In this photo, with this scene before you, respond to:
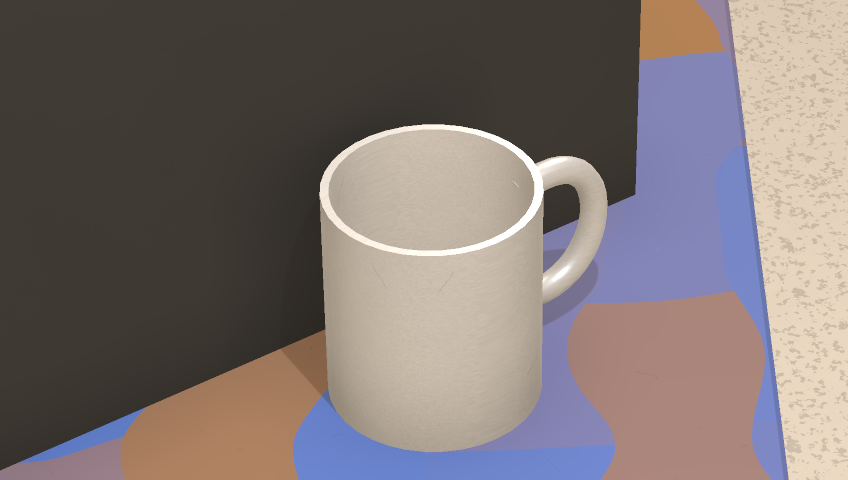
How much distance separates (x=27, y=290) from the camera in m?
1.075

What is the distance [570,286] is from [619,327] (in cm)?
2.7

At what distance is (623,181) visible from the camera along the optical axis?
4.018 ft

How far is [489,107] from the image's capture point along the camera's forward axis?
116.1 centimetres

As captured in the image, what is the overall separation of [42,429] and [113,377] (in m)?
0.031

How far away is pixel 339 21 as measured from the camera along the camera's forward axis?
1.096 m

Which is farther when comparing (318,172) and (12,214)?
(318,172)

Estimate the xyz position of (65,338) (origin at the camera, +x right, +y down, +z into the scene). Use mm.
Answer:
(-123, 34, 1096)

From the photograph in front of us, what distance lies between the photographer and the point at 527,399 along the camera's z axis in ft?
3.684

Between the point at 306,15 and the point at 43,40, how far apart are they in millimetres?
103

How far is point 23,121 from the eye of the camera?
1.037 metres

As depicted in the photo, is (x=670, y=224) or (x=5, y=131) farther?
(x=670, y=224)

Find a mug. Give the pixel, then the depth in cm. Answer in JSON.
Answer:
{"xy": [450, 310], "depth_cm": 107.7}

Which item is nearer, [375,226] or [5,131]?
[5,131]

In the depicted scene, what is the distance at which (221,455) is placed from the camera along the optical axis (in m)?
1.114

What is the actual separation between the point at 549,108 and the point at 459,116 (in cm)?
4.2

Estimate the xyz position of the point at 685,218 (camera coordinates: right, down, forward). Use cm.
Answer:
(10.0, -0.8, 122.0)

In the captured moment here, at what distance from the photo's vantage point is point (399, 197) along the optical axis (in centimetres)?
113.6
